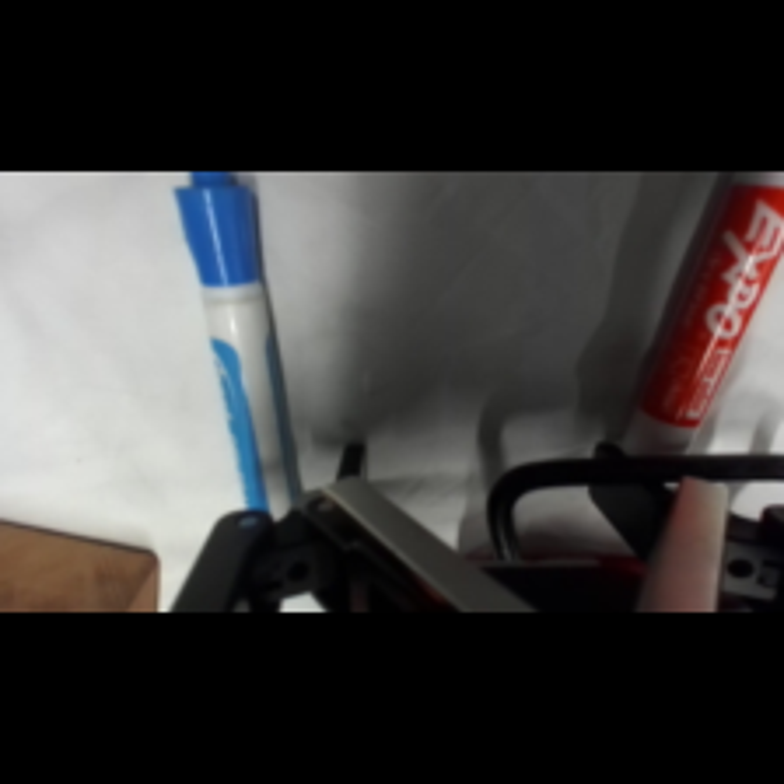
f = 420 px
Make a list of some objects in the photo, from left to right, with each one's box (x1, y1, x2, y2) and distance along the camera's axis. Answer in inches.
1. brown wooden board: [0, 522, 161, 612]; 6.2 in
2. blue marker: [178, 172, 301, 518]; 4.2 in
3. red marker: [626, 172, 784, 455]; 4.5 in

